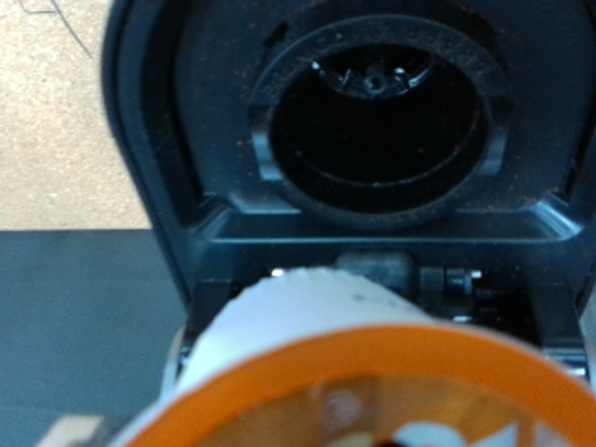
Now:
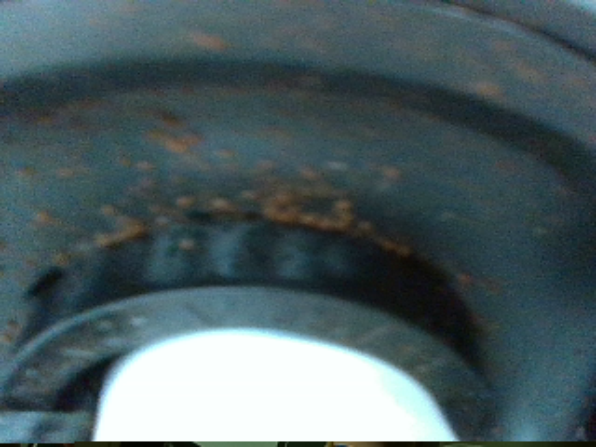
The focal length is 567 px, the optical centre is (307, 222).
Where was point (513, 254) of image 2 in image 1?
[530, 14]
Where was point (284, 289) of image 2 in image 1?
[410, 17]
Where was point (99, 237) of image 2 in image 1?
[309, 0]
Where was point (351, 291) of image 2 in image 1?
[443, 22]
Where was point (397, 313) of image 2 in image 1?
[466, 36]
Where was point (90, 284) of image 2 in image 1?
[306, 23]
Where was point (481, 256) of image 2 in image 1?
[513, 15]
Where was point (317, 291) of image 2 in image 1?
[426, 20]
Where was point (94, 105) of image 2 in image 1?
out of view
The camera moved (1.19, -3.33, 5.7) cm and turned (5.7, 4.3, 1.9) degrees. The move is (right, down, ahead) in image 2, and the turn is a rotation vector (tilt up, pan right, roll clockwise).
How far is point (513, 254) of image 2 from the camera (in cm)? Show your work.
Same point in image 1: (530, 14)
Lens distortion: small
With the camera's turn undone = (530, 14) rotated by (-5.7, -4.3, -1.9) degrees = (471, 74)
Parallax in y = 74 - 254 = -180 px
Pixels from centre = 74 - 222 = -148 px
Depth = (focal length * move down - pixels from centre * move ahead) / parallax = (567 * (-3.33) - (-148) * 5.7) / (-180) = (-1888.11 - (-843.6)) / (-180) = -1044.51 / (-180) = 5.8 cm
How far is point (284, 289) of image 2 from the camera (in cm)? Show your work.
Same point in image 1: (410, 17)
Lens distortion: small
With the camera's turn undone = (410, 17) rotated by (-5.7, -4.3, -1.9) degrees = (358, 78)
Parallax in y = 78 - 289 = -211 px
Pixels from centre = 78 - 222 = -144 px
Depth = (focal length * move down - pixels from centre * move ahead) / parallax = (567 * (-3.33) - (-144) * 5.7) / (-211) = (-1888.11 - (-820.8)) / (-211) = -1067.31 / (-211) = 5.1 cm
